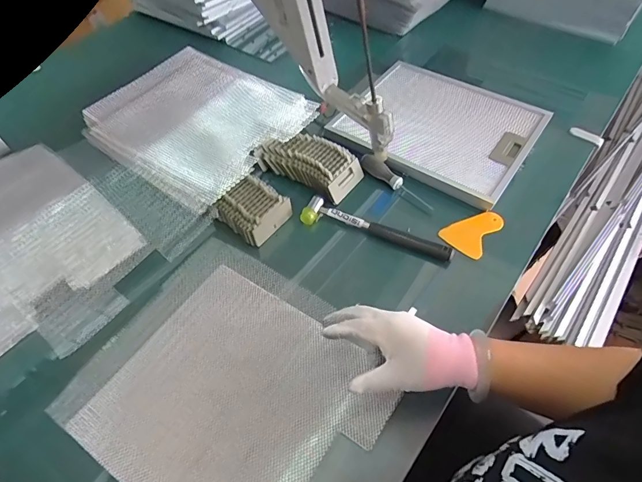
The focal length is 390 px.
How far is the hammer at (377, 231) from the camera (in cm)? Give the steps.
Edge pixels: (302, 209), (453, 250)
Actual span across the line of sight ≈ 25.2 cm
Span in pixels = √((453 − 302)² + (250 − 209)²) = 156 px
Depth = focal length × actual span ÷ span in pixels = 390 × 25.2 ÷ 156 = 63.0 cm
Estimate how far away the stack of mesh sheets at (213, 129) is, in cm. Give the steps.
Edge pixels: (84, 134), (316, 104)
Actual span across the line of sight ≈ 44.3 cm
Span in pixels = √((316 − 84)² + (134 − 104)²) = 234 px
Depth = focal length × actual span ÷ span in pixels = 390 × 44.3 ÷ 234 = 73.8 cm
